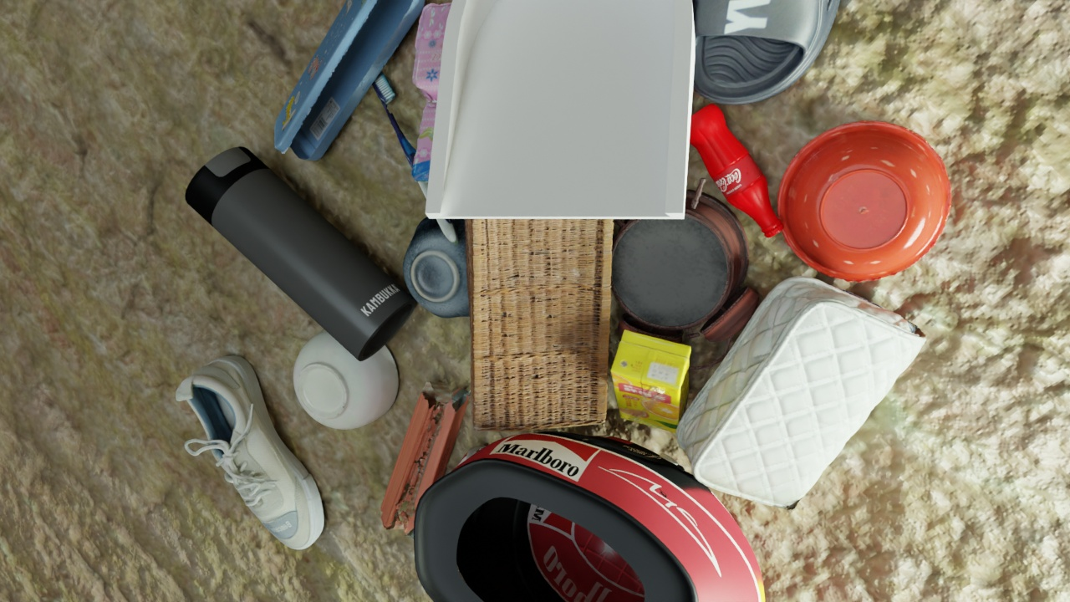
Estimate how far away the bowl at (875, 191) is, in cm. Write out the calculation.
Opposite edges: (777, 201), (951, 201)
Physical size across the line of sight ≈ 13.7 cm
Apparent size = 951 - 777 = 174 px
Focal length ≈ 770 px
Depth = focal length * physical size / apparent size = 770 * 13.7 / 174 = 60.6 cm
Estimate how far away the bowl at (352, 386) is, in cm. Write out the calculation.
Opposite edges: (293, 381), (399, 381)
Physical size across the line of sight ≈ 11.2 cm
Apparent size = 399 - 293 = 106 px
Depth = focal length * physical size / apparent size = 770 * 11.2 / 106 = 81.4 cm
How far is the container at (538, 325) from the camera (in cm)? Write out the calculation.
Opposite edges: (540, 219), (538, 429)
Physical size across the line of sight ≈ 18.3 cm
Apparent size = sqrt((540 - 538)^2 + (429 - 219)^2) = 210 px
Depth = focal length * physical size / apparent size = 770 * 18.3 / 210 = 67.1 cm
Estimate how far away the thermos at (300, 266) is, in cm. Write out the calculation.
Opposite edges: (206, 163), (394, 335)
Physical size across the line of sight ≈ 25.6 cm
Apparent size = sqrt((394 - 206)^2 + (335 - 163)^2) = 255 px
Depth = focal length * physical size / apparent size = 770 * 25.6 / 255 = 77.3 cm
